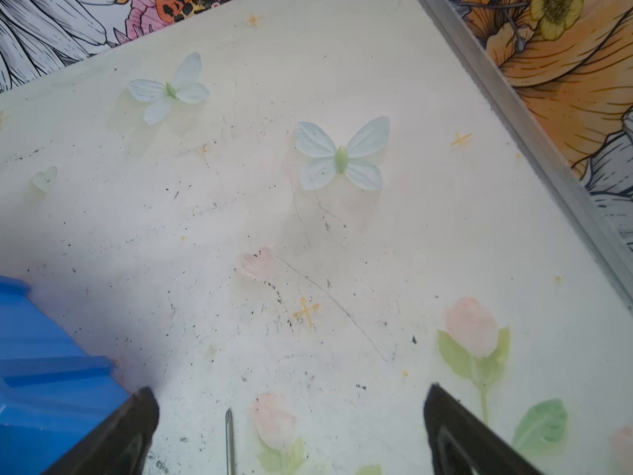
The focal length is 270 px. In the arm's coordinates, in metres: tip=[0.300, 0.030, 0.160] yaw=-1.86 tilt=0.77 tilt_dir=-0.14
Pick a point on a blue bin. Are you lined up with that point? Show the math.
Blue bin: at (9, 393)
Going straight down, the gripper lands at: (313, 357)
Offset right in the picture ~ -0.174 m
Offset up in the picture ~ -0.010 m
Picture right, in the arm's axes = (cos(yaw), sin(yaw)) = (cos(-1.86), sin(-1.86)) = (-0.285, -0.958)
Picture up, in the arm's axes = (-sin(yaw), cos(yaw)) = (0.958, -0.285)
Move = offset right * picture right + offset up * picture up = -0.174 * (-0.285, -0.958) + (-0.010) * (0.958, -0.285) = (0.040, 0.170) m
Target = tip + move = (0.300, 0.030) + (0.040, 0.170) = (0.340, 0.200) m
Distance to move = sqrt(0.040**2 + 0.170**2) = 0.175 m
Lined up (within 0.02 m)? 0.175 >= 0.02, so no
